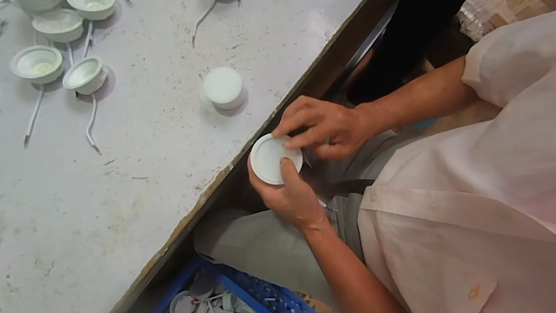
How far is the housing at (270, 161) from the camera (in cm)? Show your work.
Endpoints: (249, 159), (303, 159)
Real size ≈ 7.5 cm
Size in the image = 303 - 249 = 54 px
Focal length ≈ 250 px
Distance from the camera = focal length · real size / size in the image = 250 · 7.5 / 54 = 34.7 cm
